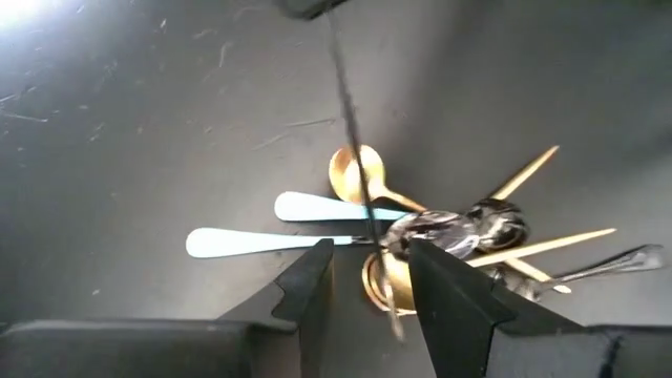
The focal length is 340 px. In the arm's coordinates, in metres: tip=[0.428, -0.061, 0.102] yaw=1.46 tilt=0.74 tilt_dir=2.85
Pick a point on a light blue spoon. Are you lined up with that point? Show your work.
Light blue spoon: pixel (299, 206)
Going straight down, the gripper lands at: (328, 287)
Gap right in the picture ≈ -0.021 m
Gap up in the picture ≈ 0.049 m
Picture right, in the arm's axes = (cos(yaw), sin(yaw)) = (cos(1.46), sin(1.46)) = (0.111, 0.994)
Picture up, in the arm's axes = (-sin(yaw), cos(yaw)) = (-0.994, 0.111)
Move = gap right × picture right + gap up × picture up = -0.021 × (0.111, 0.994) + 0.049 × (-0.994, 0.111) = (-0.051, -0.015) m
Goal = tip + move = (0.428, -0.061) + (-0.051, -0.015) = (0.377, -0.076) m
Length of the move = √((-0.051)² + (-0.015)²) = 0.053 m
Lined up (within 0.02 m)? 0.053 ≥ 0.02, so no
